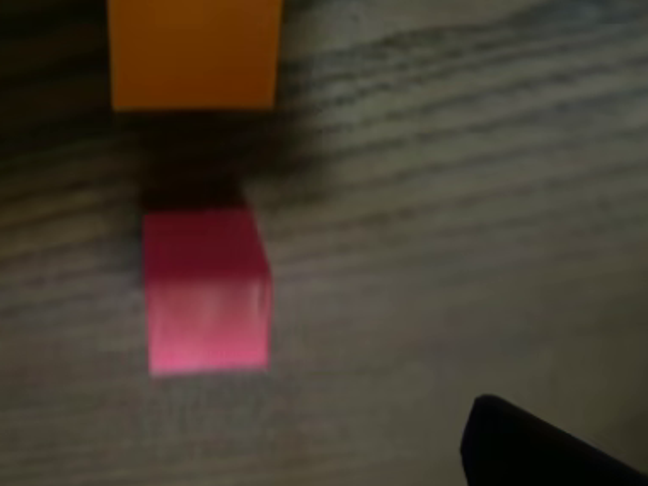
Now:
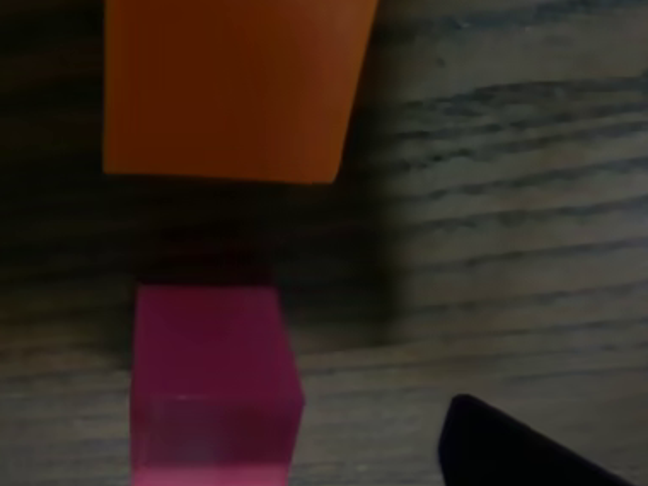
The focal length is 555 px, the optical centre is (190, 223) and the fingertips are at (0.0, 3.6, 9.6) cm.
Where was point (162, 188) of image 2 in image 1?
[153, 132]
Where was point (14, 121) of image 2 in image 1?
[36, 89]
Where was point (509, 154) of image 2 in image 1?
[417, 85]
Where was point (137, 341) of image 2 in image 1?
[144, 254]
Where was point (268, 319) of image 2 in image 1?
[242, 229]
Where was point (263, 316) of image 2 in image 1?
[239, 227]
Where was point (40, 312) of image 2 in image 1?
[67, 242]
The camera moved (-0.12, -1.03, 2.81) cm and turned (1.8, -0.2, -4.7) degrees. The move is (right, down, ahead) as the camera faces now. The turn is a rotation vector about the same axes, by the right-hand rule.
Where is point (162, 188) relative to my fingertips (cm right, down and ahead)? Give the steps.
Same point in image 1: (153, 132)
Lens distortion: small
With the camera's turn undone = (153, 132) rotated by (-1.8, 0.2, 4.7) degrees = (162, 147)
Parallax in y = 147 - 188 = -41 px
Pixels from centre = 147 - 223 = -76 px
Depth = (focal length * move down - pixels from centre * move ahead) / parallax = (555 * (-1.03) - (-76) * 2.81) / (-41) = (-571.65 - (-213.56)) / (-41) = -358.09 / (-41) = 8.7 cm
Right of the camera = (x - centre x) * depth / focal length = (162 - 190) * 8.7 / 555 = -0.4 cm
Down from the camera = (y - centre y) * depth / focal length = (188 - 223) * 8.7 / 555 = -0.5 cm
Offset = (right, down, depth) - fingertips = (-0.4, -0.5, 8.7) - (0.0, 3.6, 9.6) = (-0.4, -4.1, -0.9) cm
Between the fingers? no
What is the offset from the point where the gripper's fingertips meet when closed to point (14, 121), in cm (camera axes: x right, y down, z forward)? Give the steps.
Same point in image 1: (36, 89)
Lens distortion: small
With the camera's turn undone = (36, 89) rotated by (-1.8, 0.2, 4.7) degrees = (50, 95)
Parallax in x = 50 - 14 = 36 px
Pixels from centre = 50 - 190 = -140 px
Depth = (focal length * move right - pixels from centre * move ahead) / parallax = (555 * (-0.12) - (-140) * 2.81) / 36 = (-66.6 - (-393.4)) / 36 = 326.8 / 36 = 9.1 cm
Right of the camera = (x - centre x) * depth / focal length = (14 - 190) * 9.1 / 555 = -2.9 cm
Down from the camera = (y - centre y) * depth / focal length = (121 - 223) * 9.1 / 555 = -1.7 cm
Offset = (right, down, depth) - fingertips = (-2.9, -1.7, 9.1) - (0.0, 3.6, 9.6) = (-2.9, -5.3, -0.5) cm
Between the fingers? no
